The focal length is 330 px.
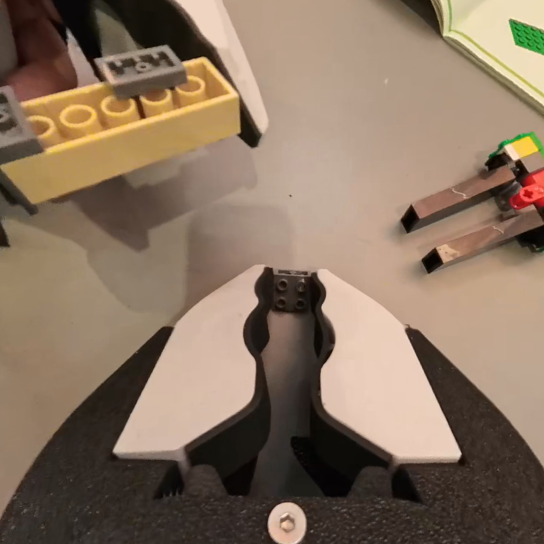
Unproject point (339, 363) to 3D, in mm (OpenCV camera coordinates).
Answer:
(17, 23, 80)

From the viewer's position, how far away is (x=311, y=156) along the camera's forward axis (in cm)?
16.9

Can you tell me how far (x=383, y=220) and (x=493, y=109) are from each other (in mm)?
93

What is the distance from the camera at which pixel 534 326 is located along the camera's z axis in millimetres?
141

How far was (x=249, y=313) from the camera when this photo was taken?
0.099m

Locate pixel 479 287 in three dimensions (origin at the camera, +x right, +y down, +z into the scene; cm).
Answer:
(9.7, 0.8, 14.7)

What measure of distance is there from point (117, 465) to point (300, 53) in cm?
20.6

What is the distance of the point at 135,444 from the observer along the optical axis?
6.3 centimetres

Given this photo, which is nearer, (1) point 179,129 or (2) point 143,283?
(1) point 179,129

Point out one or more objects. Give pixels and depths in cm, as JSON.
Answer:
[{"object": "open instruction booklet", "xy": [536, 10], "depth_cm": 19.5}, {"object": "grey table", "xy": [430, 305], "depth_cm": 14.5}]

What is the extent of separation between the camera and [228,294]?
10.9 cm

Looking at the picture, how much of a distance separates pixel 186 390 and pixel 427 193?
0.481 ft

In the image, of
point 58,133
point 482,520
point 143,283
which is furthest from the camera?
point 143,283

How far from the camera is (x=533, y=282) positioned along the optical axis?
147 mm

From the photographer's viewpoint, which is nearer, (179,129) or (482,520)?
(482,520)

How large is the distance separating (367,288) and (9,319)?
15.5 centimetres

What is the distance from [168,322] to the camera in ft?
0.473

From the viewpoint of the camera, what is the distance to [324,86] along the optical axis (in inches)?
7.19
